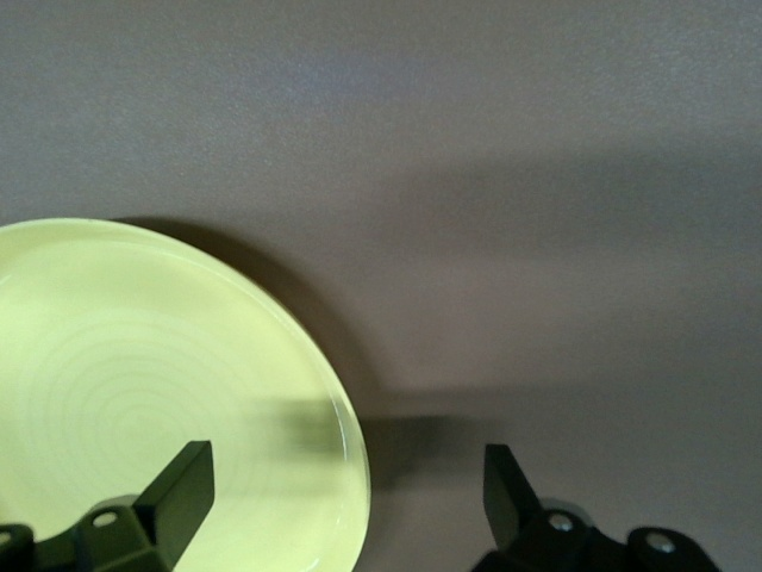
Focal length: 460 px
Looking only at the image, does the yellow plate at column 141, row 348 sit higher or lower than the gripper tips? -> The yellow plate at column 141, row 348 is higher in the image.
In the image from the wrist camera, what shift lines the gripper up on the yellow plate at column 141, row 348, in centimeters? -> 7.8 cm to the left and 3.7 cm up, then it's aligned.
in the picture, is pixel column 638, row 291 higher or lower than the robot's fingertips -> Pixel column 638, row 291 is higher in the picture.
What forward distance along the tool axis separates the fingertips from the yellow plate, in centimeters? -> Roughly 0.9 cm.
